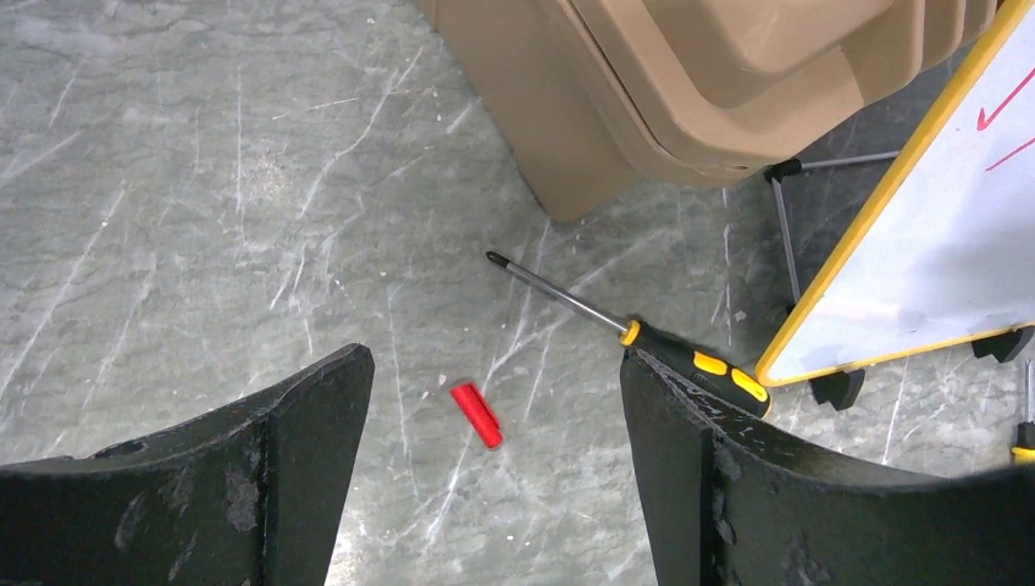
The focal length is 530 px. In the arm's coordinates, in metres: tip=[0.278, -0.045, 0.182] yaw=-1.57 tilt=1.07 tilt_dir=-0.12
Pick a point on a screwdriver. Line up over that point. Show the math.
Screwdriver: at (720, 379)
Where the gripper would land: (443, 371)
Gap right in the picture ≈ 0.165 m
Gap up in the picture ≈ -0.002 m
Picture right, in the arm's axes = (cos(yaw), sin(yaw)) = (cos(-1.57), sin(-1.57)) = (0.001, -1.000)
Picture up, in the arm's axes = (-sin(yaw), cos(yaw)) = (1.000, 0.001)
Move = gap right · picture right + gap up · picture up = 0.165 · (0.001, -1.000) + (-0.002) · (1.000, 0.001) = (-0.002, -0.165) m
New position = tip + move = (0.278, -0.045) + (-0.002, -0.165) = (0.276, -0.210) m
Length of the move = √((-0.002)² + (-0.165)²) = 0.165 m
Lined up before moving (within 0.02 m)? 0.165 ≥ 0.02, so no
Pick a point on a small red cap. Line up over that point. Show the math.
Small red cap: at (465, 393)
Where the gripper would land: (443, 371)
Gap right in the picture ≈ 0.013 m
Gap up in the picture ≈ -0.012 m
Picture right, in the arm's axes = (cos(yaw), sin(yaw)) = (cos(-1.57), sin(-1.57)) = (0.001, -1.000)
Picture up, in the arm's axes = (-sin(yaw), cos(yaw)) = (1.000, 0.001)
Move = gap right · picture right + gap up · picture up = 0.013 · (0.001, -1.000) + (-0.012) · (1.000, 0.001) = (-0.012, -0.013) m
New position = tip + move = (0.278, -0.045) + (-0.012, -0.013) = (0.266, -0.058) m
Length of the move = √((-0.012)² + (-0.013)²) = 0.018 m
Lined up before moving (within 0.02 m)? 0.018 < 0.02, so yes
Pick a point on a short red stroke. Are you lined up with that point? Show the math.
Short red stroke: at (983, 121)
Where the gripper would land: (443, 371)
Gap right in the picture ≈ 0.184 m
Gap up in the picture ≈ 0.094 m
Picture right, in the arm's axes = (cos(yaw), sin(yaw)) = (cos(-1.57), sin(-1.57)) = (0.001, -1.000)
Picture up, in the arm's axes = (-sin(yaw), cos(yaw)) = (1.000, 0.001)
Move = gap right · picture right + gap up · picture up = 0.184 · (0.001, -1.000) + 0.094 · (1.000, 0.001) = (0.094, -0.184) m
New position = tip + move = (0.278, -0.045) + (0.094, -0.184) = (0.372, -0.229) m
Length of the move = √(0.094² + (-0.184)²) = 0.207 m
Lined up (within 0.02 m)? 0.207 ≥ 0.02, so no
